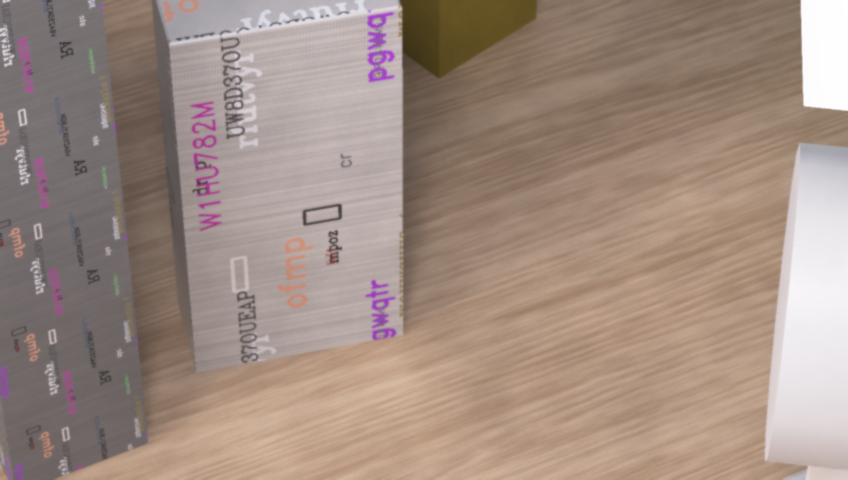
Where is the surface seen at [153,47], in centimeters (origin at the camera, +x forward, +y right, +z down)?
(126.5, -12.5, -8.9)

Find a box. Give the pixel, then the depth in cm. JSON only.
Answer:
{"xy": [283, 173], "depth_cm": 105.5}

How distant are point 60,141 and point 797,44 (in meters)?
0.43

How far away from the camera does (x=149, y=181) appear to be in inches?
47.34

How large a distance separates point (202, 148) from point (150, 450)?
0.13 meters

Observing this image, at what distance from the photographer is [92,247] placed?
1007mm

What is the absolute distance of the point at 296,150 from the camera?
1.05m

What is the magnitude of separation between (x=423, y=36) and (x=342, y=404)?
209 millimetres

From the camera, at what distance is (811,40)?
523 millimetres

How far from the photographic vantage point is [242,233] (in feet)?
3.52

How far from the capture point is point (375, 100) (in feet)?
3.41

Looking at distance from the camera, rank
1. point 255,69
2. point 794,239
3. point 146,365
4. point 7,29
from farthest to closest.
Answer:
point 146,365
point 255,69
point 7,29
point 794,239

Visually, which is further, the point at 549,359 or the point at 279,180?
the point at 549,359

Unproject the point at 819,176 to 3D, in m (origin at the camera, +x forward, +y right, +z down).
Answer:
(0.870, 0.125, -0.020)

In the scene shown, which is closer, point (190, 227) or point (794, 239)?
point (794, 239)

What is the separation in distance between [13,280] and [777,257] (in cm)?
34.6

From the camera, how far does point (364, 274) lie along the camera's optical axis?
110.6 centimetres

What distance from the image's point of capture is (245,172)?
1050mm
